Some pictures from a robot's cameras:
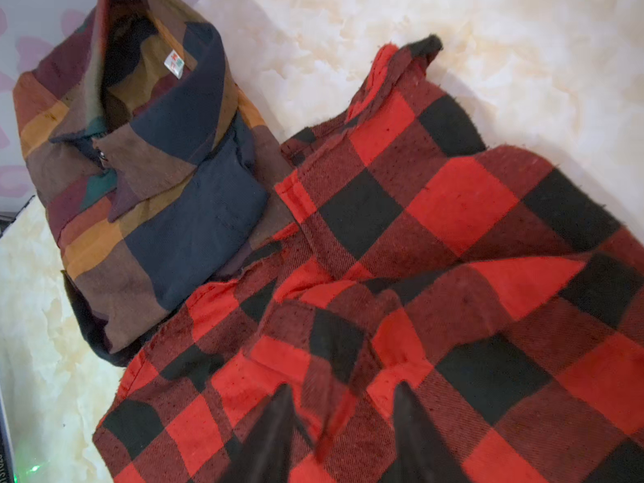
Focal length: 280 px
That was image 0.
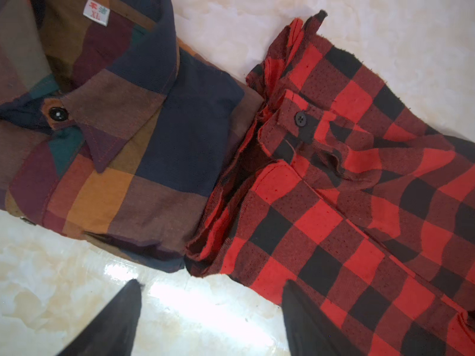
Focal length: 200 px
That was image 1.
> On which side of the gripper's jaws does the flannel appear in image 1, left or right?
left
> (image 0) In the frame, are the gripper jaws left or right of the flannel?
right
